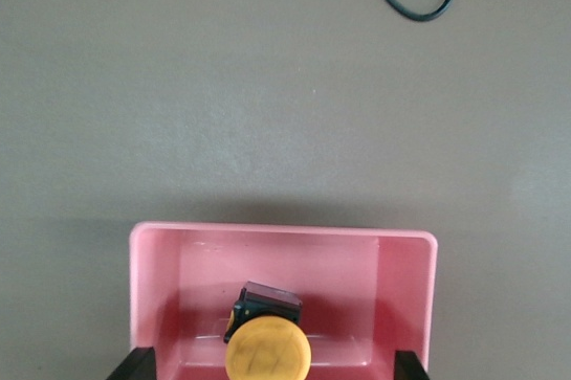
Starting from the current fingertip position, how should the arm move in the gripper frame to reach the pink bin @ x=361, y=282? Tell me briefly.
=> 4.9cm right, 0.3cm up and 10.2cm forward in the gripper frame.
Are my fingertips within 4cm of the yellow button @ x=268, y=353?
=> Yes.
